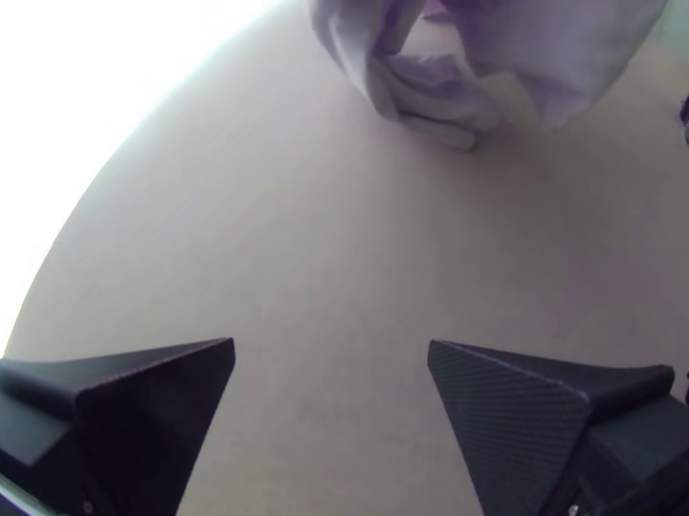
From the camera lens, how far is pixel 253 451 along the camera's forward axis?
8.62 inches

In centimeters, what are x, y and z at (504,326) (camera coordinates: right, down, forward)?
(12.0, 5.0, 22.2)

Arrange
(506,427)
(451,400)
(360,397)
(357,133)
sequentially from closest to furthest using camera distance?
1. (506,427)
2. (451,400)
3. (360,397)
4. (357,133)

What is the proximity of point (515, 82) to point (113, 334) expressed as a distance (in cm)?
51.5

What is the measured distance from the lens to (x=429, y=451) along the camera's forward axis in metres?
0.201

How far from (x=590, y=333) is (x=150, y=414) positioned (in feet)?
0.928

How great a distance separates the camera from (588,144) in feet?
0.849

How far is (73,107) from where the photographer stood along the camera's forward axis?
375 millimetres

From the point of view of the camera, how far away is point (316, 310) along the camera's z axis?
251 mm

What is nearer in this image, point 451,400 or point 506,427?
point 506,427

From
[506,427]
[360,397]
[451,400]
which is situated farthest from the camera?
[360,397]

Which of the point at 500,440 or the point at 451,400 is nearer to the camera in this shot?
the point at 500,440

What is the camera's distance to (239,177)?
309 millimetres

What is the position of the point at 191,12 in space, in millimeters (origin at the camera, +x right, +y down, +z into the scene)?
(-288, -481, 458)

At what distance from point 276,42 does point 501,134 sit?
32.6cm

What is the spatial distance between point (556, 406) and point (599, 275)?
0.810ft

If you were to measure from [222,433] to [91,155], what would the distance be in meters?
0.474

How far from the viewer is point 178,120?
14.32 inches

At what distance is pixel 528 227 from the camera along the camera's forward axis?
0.244m

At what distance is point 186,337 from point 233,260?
81 mm

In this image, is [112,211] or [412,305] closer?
[412,305]

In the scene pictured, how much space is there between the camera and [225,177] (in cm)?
31.2

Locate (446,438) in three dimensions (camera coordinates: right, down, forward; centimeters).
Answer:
(7.4, 12.7, 20.2)
